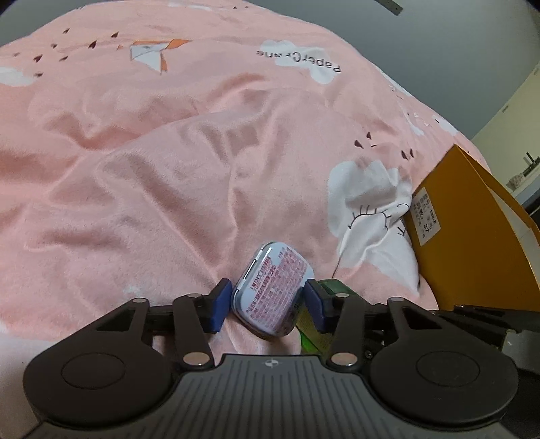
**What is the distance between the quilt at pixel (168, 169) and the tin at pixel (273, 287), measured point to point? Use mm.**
The distance of the quilt at pixel (168, 169) from the tin at pixel (273, 287) is about 96 mm.

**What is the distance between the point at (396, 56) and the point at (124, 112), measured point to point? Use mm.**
The distance of the point at (396, 56) from the point at (124, 112) is about 2156 mm.

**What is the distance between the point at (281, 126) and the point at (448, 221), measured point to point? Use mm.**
The distance of the point at (281, 126) from the point at (448, 221) is about 194 mm.

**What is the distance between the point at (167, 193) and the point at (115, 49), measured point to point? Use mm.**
The distance of the point at (167, 193) from the point at (115, 49) is about 258 mm.

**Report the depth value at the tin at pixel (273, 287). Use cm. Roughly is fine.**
The tin at pixel (273, 287) lies at roughly 14 cm from the camera.

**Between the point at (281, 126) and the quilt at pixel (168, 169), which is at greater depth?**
Out of the point at (281, 126) and the quilt at pixel (168, 169), the one further from the camera is the point at (281, 126).

